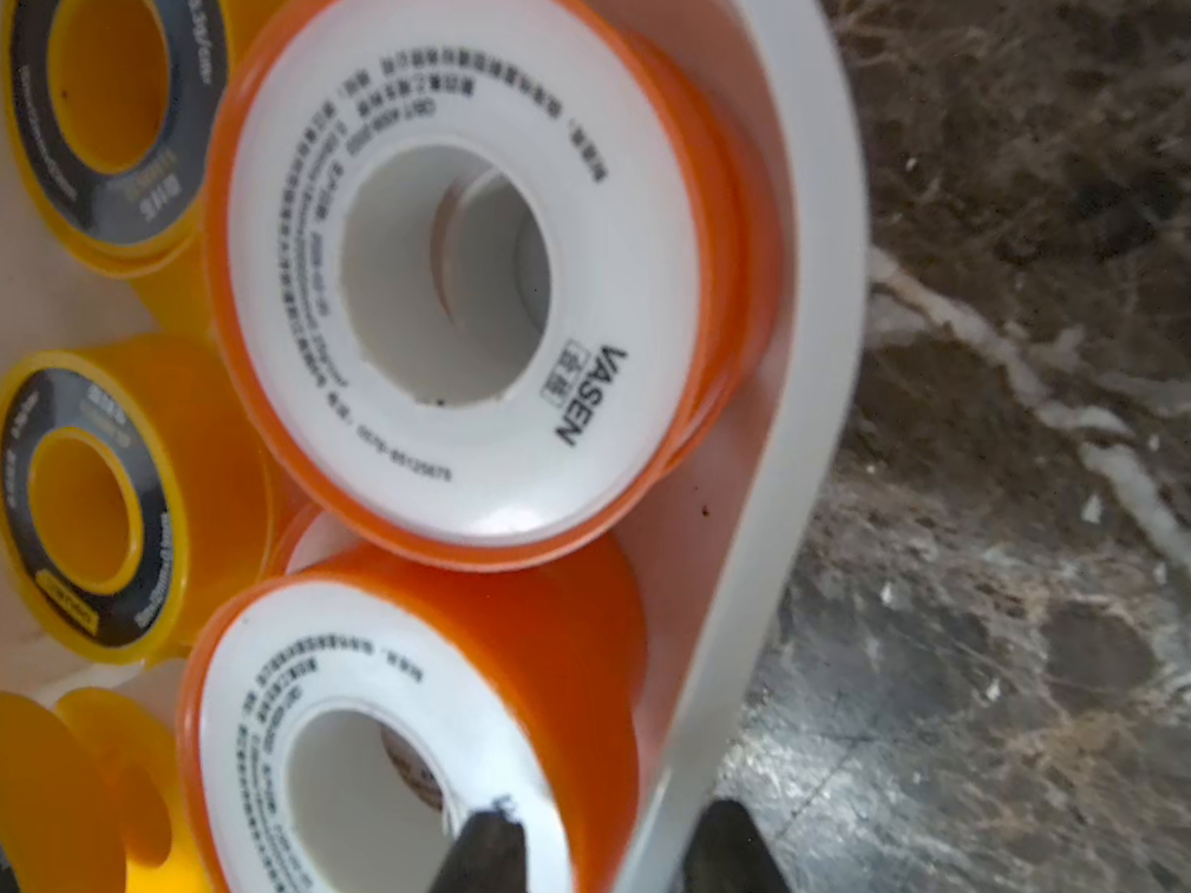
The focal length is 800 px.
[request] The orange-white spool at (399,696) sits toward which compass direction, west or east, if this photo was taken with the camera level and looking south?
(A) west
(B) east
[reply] B
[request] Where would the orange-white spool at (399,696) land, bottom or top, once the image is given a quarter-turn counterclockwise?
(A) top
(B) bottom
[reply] B
